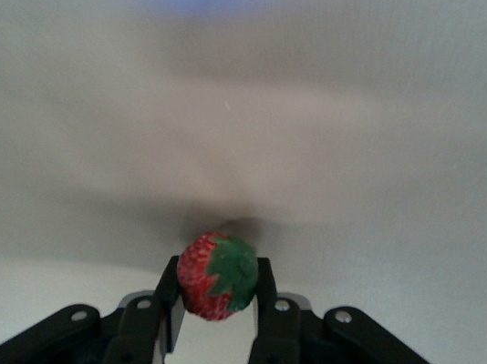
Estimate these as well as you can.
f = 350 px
**Question:** What's the red berry's width, in centimeters?
**Answer:** 2.9 cm

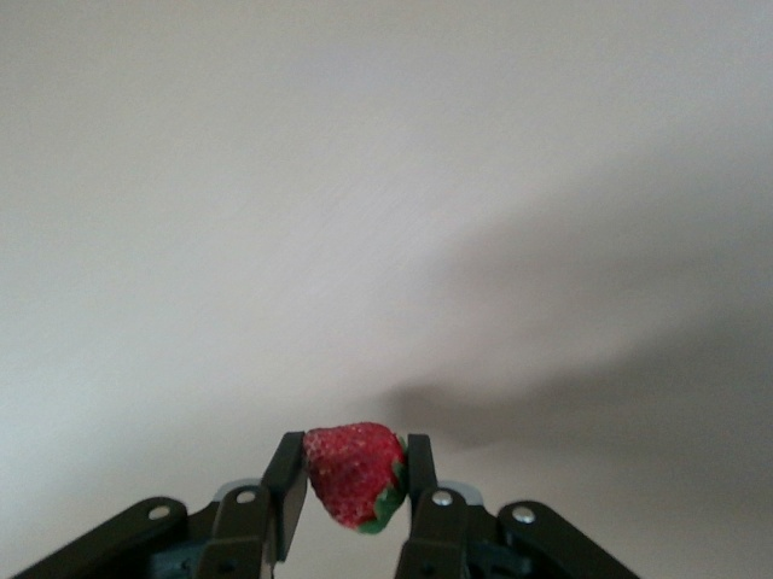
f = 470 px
**Question:** What's the strawberry's width, in centimeters?
**Answer:** 2.8 cm

